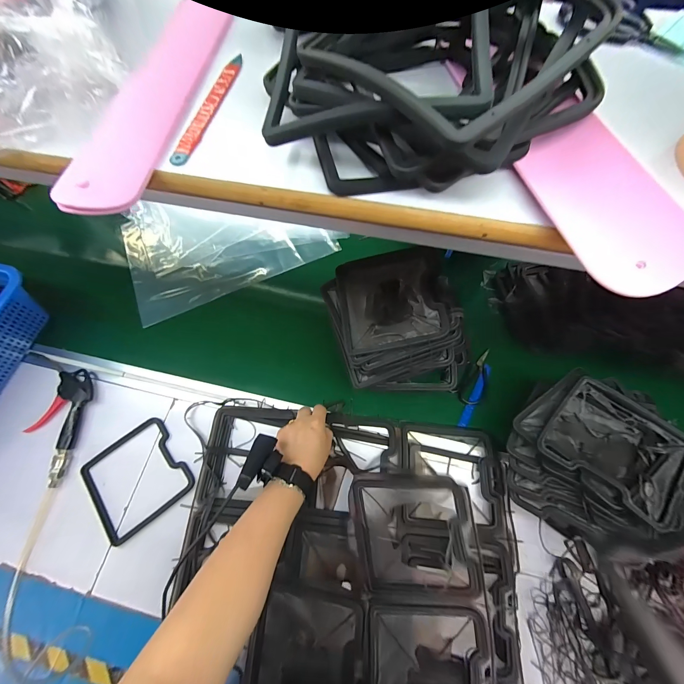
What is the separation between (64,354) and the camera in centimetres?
57.3

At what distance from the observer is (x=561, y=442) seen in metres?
0.409

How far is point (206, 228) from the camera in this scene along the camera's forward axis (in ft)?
2.239

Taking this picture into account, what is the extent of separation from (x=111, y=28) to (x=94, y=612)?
5.172 ft

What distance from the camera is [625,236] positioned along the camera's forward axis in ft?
0.570

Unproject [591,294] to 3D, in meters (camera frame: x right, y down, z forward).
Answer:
(0.405, -0.077, 0.480)

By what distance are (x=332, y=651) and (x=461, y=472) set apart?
29.8 cm

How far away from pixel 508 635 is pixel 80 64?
764 millimetres

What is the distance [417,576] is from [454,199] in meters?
0.463

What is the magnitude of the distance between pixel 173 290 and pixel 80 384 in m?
0.243

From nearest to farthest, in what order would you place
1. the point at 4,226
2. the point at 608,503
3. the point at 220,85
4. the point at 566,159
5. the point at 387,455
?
the point at 566,159 → the point at 220,85 → the point at 608,503 → the point at 387,455 → the point at 4,226

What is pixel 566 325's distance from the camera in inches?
20.33

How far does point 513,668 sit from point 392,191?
1.901 feet

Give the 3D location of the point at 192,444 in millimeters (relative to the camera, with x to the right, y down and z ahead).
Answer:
(-256, 175, 508)

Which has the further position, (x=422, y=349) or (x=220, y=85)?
(x=422, y=349)

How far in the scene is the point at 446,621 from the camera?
16.12 inches

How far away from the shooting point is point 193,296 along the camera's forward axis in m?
0.655

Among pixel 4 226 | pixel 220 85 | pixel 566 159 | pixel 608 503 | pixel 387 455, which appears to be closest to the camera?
pixel 566 159

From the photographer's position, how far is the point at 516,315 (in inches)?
22.56

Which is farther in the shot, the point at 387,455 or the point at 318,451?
the point at 387,455

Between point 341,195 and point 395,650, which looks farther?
point 395,650

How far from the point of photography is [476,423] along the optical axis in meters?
0.509

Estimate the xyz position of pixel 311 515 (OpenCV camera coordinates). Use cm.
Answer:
(-4.7, 27.0, 45.9)
